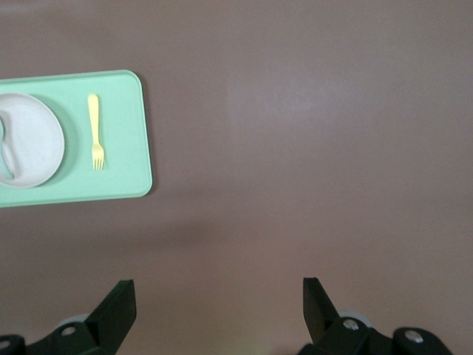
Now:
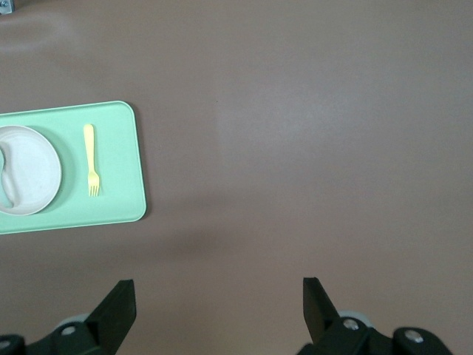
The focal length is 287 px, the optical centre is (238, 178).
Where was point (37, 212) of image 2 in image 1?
[39, 185]
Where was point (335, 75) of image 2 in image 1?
[351, 51]
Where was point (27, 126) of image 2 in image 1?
[28, 94]
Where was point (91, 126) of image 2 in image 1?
[96, 96]
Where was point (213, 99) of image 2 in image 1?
[224, 72]
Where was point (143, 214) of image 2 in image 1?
[149, 189]
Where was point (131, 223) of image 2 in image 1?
[135, 199]
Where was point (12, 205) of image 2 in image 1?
[13, 176]
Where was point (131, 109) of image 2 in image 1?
[138, 79]
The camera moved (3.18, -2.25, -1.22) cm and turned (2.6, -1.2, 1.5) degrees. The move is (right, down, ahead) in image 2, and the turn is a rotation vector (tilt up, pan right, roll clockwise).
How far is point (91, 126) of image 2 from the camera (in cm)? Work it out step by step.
Match in image 1: (96, 96)
Lens distortion: small
Corrected for the turn = (96, 96) rotated by (-2.6, 1.2, -1.5) degrees = (103, 114)
Shift in x = 103 - 91 = 12 px
Pixels from centre = 103 - 238 = -135 px
Depth = (focal length * move right - pixels from centre * move ahead) / shift = (287 * 3.18 - (-135) * (-1.22)) / 12 = (912.66 - 164.7) / 12 = 747.96 / 12 = 62.3 cm
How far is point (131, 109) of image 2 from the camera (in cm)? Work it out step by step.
Match in image 1: (138, 79)
Lens distortion: small
Corrected for the turn = (138, 79) rotated by (-2.6, 1.2, -1.5) degrees = (144, 96)
Shift in x = 144 - 131 = 13 px
Pixels from centre = 144 - 238 = -94 px
Depth = (focal length * move right - pixels from centre * move ahead) / shift = (287 * 3.18 - (-94) * (-1.22)) / 13 = (912.66 - 114.68) / 13 = 797.98 / 13 = 61.4 cm
